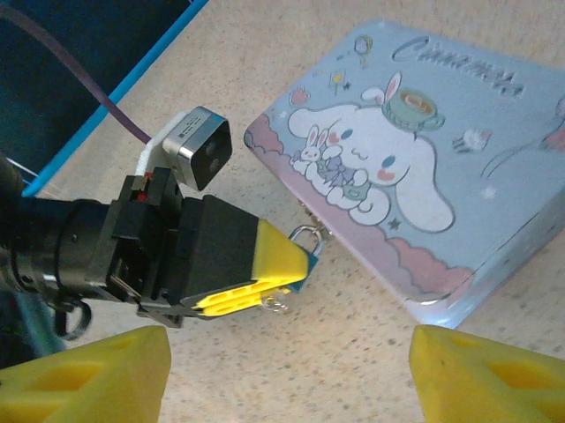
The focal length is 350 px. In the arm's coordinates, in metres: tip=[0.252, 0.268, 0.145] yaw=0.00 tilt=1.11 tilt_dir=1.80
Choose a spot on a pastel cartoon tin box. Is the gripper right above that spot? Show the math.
Pastel cartoon tin box: pixel (416, 150)
Going straight down, the gripper lands at: (389, 396)
Error right in the image ≈ 0.047 m
Error up in the image ≈ 0.103 m
Image right, in the arm's axes = (cos(yaw), sin(yaw)) = (cos(0.00), sin(0.00)) = (1.000, 0.000)
Image up, in the arm's axes = (-sin(yaw), cos(yaw)) = (0.000, 1.000)
Move = error right × image right + error up × image up = 0.047 × (1.000, 0.000) + 0.103 × (0.000, 1.000) = (0.047, 0.103) m
New position = tip + move = (0.252, 0.268) + (0.047, 0.103) = (0.299, 0.371) m
Length of the move = √(0.047² + 0.103²) = 0.113 m
Lined up (within 0.02 m)? 0.113 ≥ 0.02, so no
